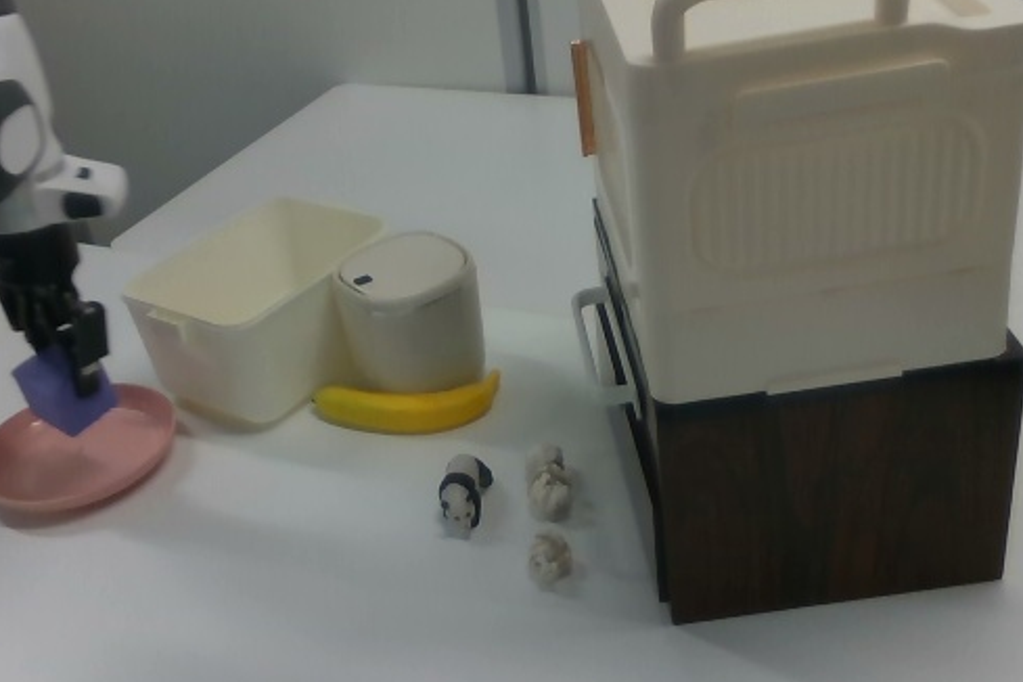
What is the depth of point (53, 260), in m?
1.106
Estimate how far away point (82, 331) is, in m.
1.118
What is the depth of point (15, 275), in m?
1.102
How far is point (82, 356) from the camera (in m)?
1.141
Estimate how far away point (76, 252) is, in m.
1.130
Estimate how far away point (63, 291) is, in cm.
112.3
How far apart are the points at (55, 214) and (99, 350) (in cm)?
13.7
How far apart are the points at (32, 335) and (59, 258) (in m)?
0.115
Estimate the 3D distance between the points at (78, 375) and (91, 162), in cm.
19.8
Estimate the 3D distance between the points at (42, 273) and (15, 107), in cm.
17.6
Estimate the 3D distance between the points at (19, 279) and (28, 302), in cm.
5.2
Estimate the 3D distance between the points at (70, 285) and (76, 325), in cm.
3.7
